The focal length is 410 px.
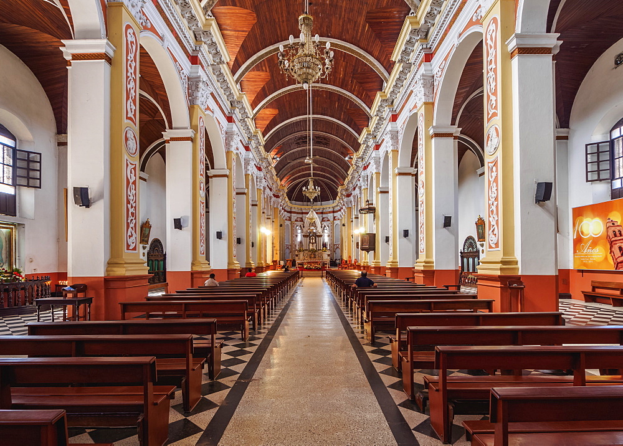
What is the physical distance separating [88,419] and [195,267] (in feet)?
25.8

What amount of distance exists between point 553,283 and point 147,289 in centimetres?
628

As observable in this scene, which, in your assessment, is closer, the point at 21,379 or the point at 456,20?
the point at 21,379

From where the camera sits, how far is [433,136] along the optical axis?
988cm

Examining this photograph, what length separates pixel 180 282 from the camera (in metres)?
9.91

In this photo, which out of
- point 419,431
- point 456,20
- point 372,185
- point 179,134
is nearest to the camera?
point 419,431

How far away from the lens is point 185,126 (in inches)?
396

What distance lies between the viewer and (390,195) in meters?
14.7

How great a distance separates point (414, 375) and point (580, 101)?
11626 mm

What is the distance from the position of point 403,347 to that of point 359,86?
1483cm

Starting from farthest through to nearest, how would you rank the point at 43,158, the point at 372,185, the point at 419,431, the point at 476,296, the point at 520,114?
the point at 372,185 → the point at 43,158 → the point at 476,296 → the point at 520,114 → the point at 419,431

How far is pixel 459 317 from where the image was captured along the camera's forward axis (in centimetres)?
430

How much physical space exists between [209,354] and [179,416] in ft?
3.25

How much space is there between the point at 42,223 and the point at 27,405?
1260cm

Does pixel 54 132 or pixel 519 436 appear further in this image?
pixel 54 132

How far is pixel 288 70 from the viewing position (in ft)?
31.2

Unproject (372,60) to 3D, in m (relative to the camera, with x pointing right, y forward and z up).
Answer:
(2.16, 14.53, 5.78)

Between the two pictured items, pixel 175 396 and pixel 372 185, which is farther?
pixel 372 185

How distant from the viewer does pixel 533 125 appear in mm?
5863

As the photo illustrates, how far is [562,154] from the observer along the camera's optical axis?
1244 cm

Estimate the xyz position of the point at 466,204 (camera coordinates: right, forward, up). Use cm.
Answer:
(768, 2014, 91)

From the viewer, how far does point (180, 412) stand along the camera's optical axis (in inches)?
131

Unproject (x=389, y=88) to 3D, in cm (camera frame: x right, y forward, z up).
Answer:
(263, 1382, 457)
